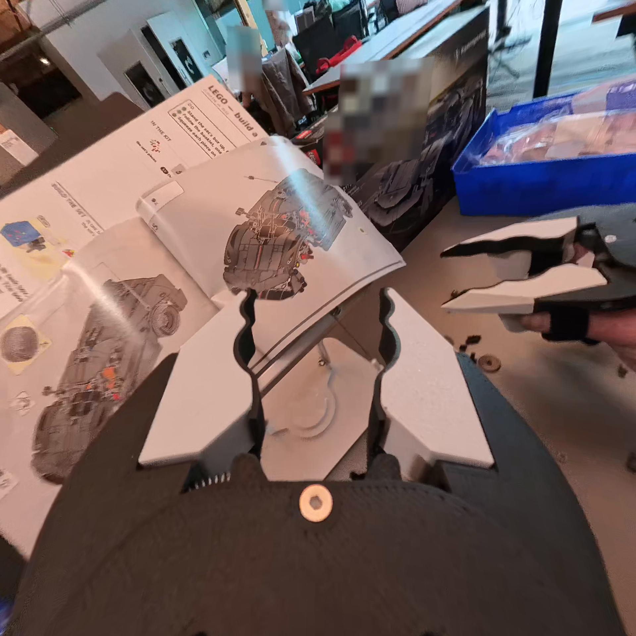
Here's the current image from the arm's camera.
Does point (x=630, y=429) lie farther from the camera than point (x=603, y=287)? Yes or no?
Yes

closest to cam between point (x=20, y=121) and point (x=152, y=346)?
Point (x=152, y=346)

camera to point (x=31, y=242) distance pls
About 9.9 inches

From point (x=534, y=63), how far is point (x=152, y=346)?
About 146.2 inches

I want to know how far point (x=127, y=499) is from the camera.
About 2.1 inches

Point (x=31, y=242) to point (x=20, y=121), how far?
About 277.7 inches

